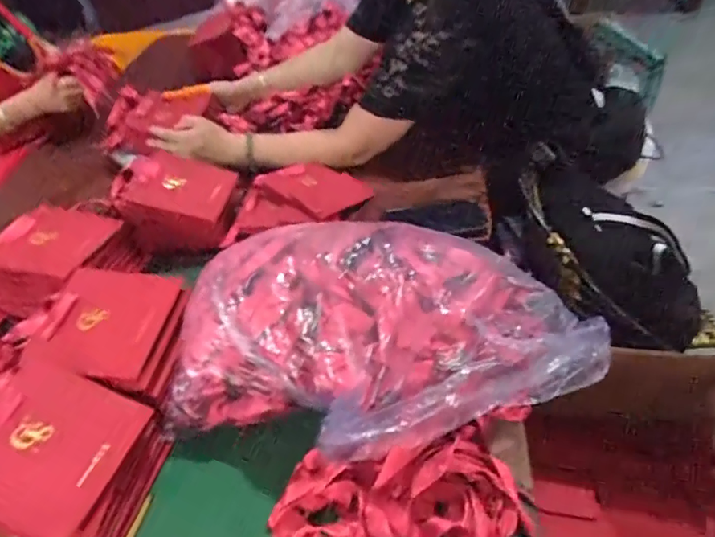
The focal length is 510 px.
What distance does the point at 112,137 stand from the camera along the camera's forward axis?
3.314 feet

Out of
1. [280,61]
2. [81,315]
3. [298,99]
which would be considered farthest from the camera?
[280,61]

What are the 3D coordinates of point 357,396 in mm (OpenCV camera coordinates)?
(0, 115, 457)

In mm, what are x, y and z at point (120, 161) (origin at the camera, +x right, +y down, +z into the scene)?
(-479, -217, 1035)

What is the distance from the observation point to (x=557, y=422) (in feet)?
2.60

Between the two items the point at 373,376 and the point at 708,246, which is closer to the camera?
the point at 373,376

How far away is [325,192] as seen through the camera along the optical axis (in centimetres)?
81.4

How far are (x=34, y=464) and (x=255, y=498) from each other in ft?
0.69

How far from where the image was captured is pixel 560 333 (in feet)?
1.67

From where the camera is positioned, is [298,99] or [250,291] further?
[298,99]

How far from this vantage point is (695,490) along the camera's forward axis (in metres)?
0.80

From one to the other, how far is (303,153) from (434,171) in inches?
10.00

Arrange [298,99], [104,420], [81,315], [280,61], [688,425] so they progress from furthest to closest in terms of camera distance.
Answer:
[280,61] → [298,99] → [688,425] → [81,315] → [104,420]

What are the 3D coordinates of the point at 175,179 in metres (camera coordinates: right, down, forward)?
(-0.286, -0.139, 0.802)

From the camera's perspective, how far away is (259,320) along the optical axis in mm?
508

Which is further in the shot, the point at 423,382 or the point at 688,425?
the point at 688,425

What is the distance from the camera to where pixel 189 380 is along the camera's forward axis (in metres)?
0.55

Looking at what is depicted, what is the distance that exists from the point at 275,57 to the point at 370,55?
10.37 inches

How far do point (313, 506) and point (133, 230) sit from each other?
0.52 meters

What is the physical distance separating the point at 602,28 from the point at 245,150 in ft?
2.53

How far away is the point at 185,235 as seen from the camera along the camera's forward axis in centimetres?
79.5

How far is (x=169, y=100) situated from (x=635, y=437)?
104.3 centimetres

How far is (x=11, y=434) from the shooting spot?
0.49 meters
